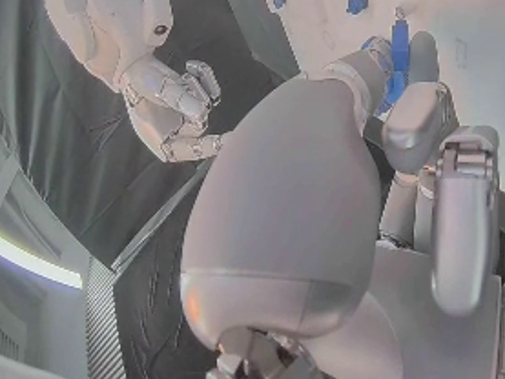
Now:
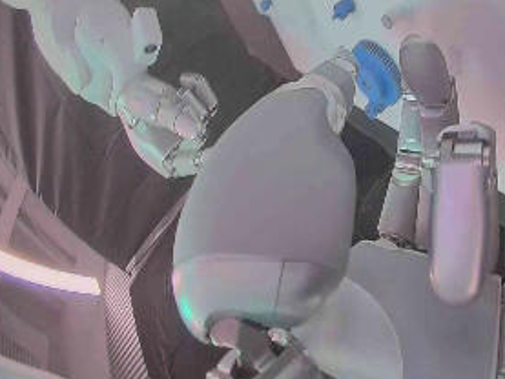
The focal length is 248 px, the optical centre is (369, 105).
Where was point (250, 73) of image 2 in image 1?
[250, 79]
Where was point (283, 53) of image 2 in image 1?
[289, 55]
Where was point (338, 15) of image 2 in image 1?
[351, 10]
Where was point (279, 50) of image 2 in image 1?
[286, 52]
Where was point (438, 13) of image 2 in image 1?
[447, 8]
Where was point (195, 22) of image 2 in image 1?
[201, 23]
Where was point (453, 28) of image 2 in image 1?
[460, 21]
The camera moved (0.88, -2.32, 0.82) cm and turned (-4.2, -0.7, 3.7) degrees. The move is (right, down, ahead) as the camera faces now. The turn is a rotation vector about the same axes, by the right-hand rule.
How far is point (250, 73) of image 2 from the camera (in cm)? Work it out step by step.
Match in image 1: (250, 79)
Lens distortion: too large to triangulate
Depth ~ 127.9 cm
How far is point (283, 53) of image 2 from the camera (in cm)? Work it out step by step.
Match in image 1: (289, 55)
Lens distortion: too large to triangulate
Depth ~ 46.8 cm
